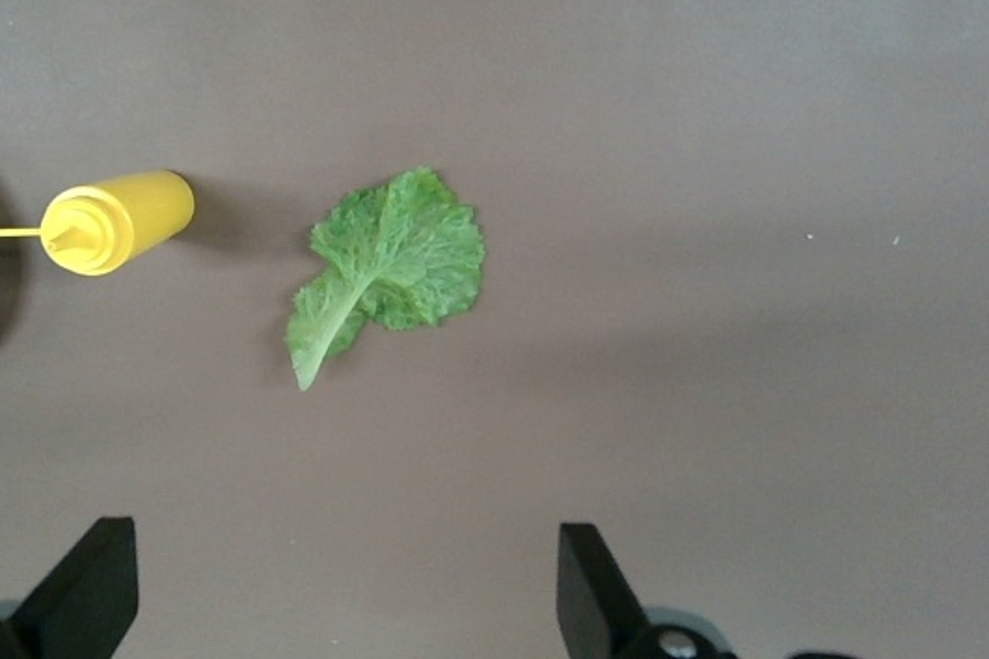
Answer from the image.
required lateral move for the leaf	right
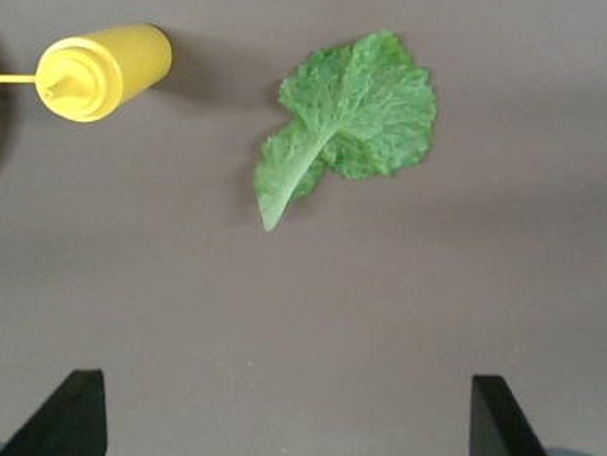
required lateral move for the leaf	right
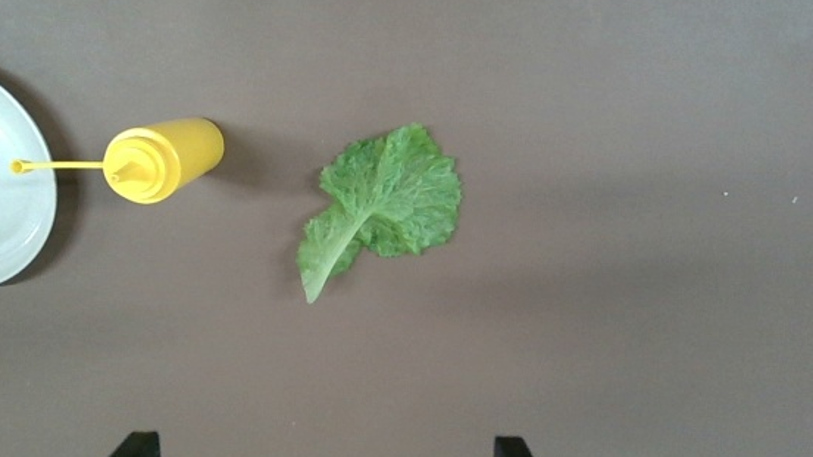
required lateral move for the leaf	right
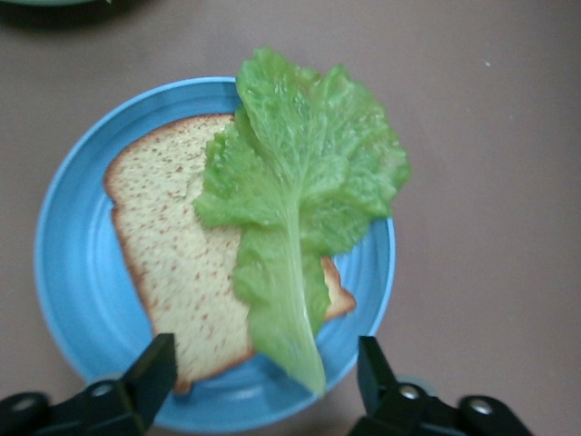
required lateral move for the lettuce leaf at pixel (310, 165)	right
